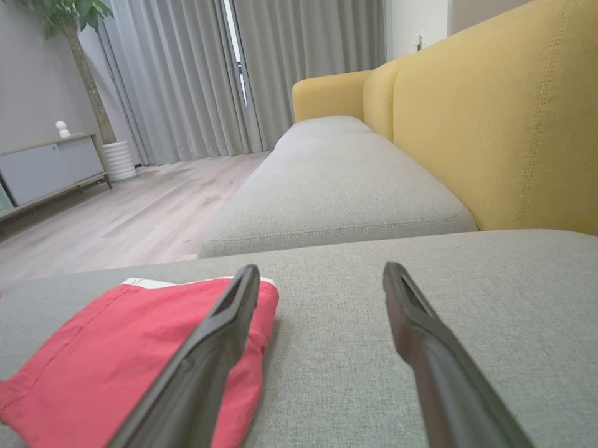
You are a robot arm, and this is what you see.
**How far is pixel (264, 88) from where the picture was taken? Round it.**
Roughly 341 cm.

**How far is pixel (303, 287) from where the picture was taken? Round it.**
Roughly 32 cm.

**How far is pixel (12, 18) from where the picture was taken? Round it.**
Roughly 245 cm.

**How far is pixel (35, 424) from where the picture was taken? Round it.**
Roughly 17 cm.

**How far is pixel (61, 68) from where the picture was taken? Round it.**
Roughly 286 cm.

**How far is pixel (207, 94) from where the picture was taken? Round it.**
Roughly 347 cm.

